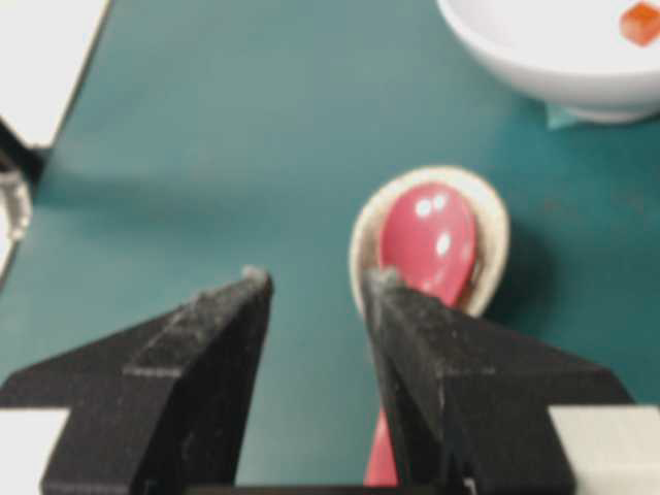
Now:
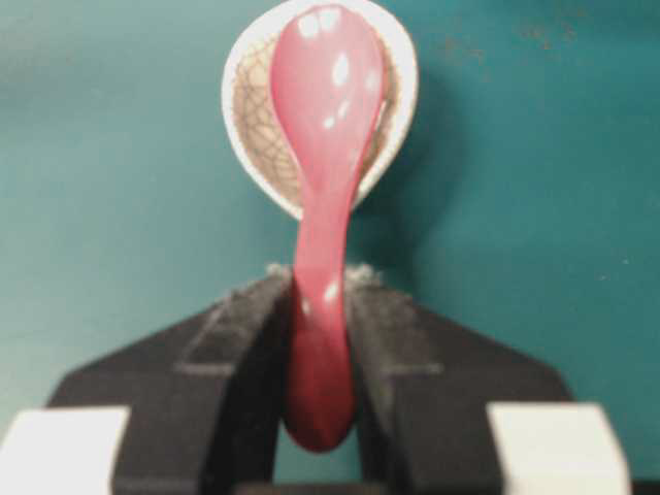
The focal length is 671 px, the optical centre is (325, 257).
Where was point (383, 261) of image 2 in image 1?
hidden
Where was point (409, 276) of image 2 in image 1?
hidden
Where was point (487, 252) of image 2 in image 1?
hidden
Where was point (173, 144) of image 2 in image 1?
[315, 278]
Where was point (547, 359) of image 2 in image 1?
out of view
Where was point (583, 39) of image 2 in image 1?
out of view
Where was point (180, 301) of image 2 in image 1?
[306, 412]
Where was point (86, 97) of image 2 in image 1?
[254, 231]
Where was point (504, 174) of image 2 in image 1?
[583, 331]
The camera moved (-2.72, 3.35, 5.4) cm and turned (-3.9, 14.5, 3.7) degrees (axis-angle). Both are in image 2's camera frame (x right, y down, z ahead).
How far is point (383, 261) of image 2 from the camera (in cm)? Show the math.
Same point in image 1: hidden, so can't triangulate
Depth by eye: about 21.3 cm
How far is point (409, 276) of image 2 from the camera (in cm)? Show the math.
Same point in image 1: hidden, so can't triangulate
Depth by eye: about 20.8 cm
